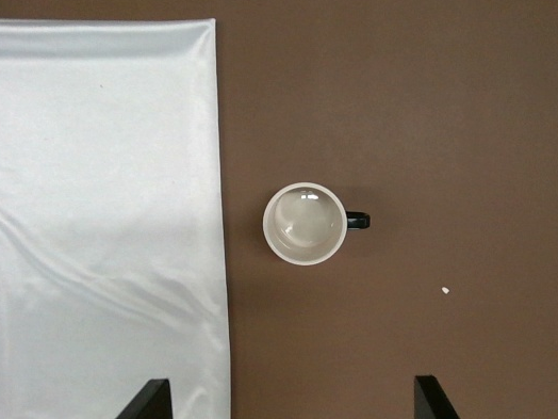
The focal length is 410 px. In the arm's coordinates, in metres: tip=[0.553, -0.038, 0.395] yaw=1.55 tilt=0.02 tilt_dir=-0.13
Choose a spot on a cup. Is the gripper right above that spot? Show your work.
Cup: at (308, 221)
Where the gripper would land: (310, 238)
Offset right in the image ≈ -0.002 m
Offset up in the image ≈ 0.024 m
Image right, in the arm's axes = (cos(yaw), sin(yaw)) = (cos(1.55), sin(1.55)) = (0.021, 1.000)
Image up, in the arm's axes = (-sin(yaw), cos(yaw)) = (-1.000, 0.021)
Move = offset right × image right + offset up × image up = -0.002 × (0.021, 1.000) + 0.024 × (-1.000, 0.021) = (-0.024, -0.001) m
Goal = tip + move = (0.553, -0.038) + (-0.024, -0.001) = (0.529, -0.039) m
Distance to move = √((-0.024)² + (-0.001)²) = 0.024 m
Lined up (within 0.02 m)? 0.024 ≥ 0.02, so no
